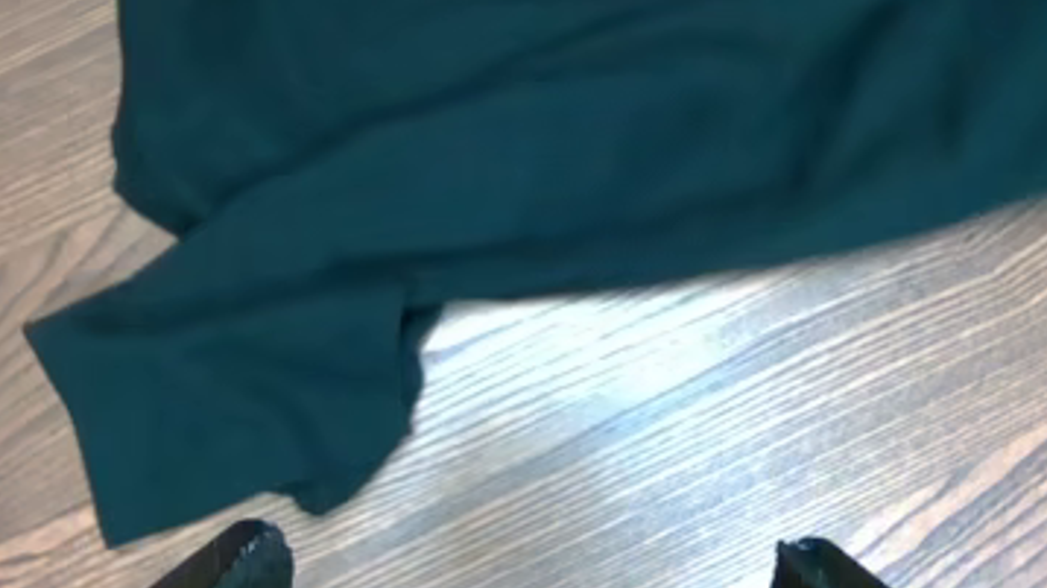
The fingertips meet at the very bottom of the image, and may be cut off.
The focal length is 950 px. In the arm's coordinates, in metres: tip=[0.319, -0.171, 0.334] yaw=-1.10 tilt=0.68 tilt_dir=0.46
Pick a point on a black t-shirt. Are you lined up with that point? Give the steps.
Black t-shirt: at (595, 147)
Spot straight below the gripper: (531, 477)
Gap right in the image: about 0.028 m
Gap up in the image: about 0.152 m
Image right, in the arm's axes = (cos(yaw), sin(yaw)) = (cos(-1.10), sin(-1.10)) = (0.454, -0.891)
Image up, in the arm's axes = (-sin(yaw), cos(yaw)) = (0.891, 0.454)
Move = gap right * image right + gap up * image up = 0.028 * (0.454, -0.891) + 0.152 * (0.891, 0.454) = (0.148, 0.044) m
Goal = tip + move = (0.319, -0.171) + (0.148, 0.044) = (0.467, -0.127) m
Length of the move = sqrt(0.148^2 + 0.044^2) = 0.154 m
Lined up (within 0.02 m)? 0.154 >= 0.02, so no
